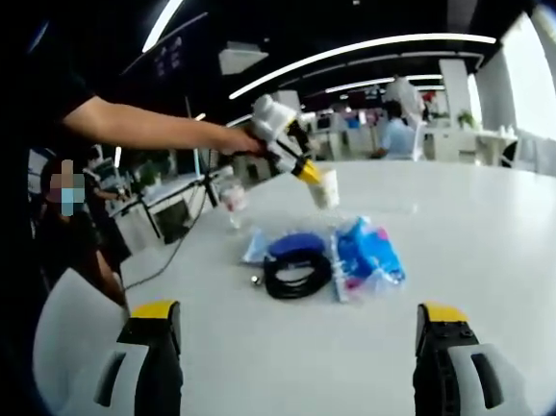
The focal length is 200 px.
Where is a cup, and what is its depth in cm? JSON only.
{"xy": [325, 192], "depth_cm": 42.6}
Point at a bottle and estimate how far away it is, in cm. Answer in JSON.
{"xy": [233, 198], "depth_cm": 50.4}
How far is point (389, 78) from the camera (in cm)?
401.3
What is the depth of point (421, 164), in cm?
78.3
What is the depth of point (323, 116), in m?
3.427
